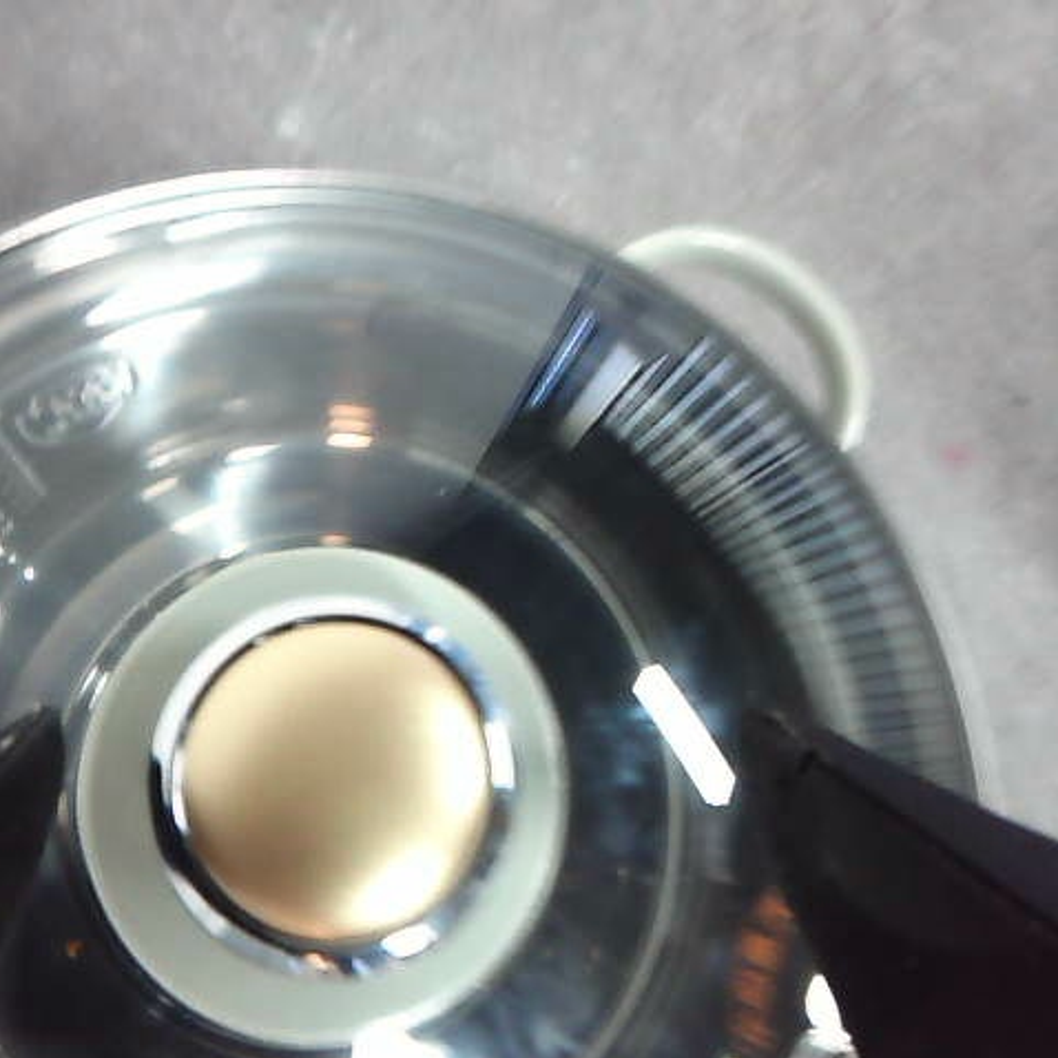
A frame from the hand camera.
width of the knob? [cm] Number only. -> 4.1
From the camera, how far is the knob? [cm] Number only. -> 12.9
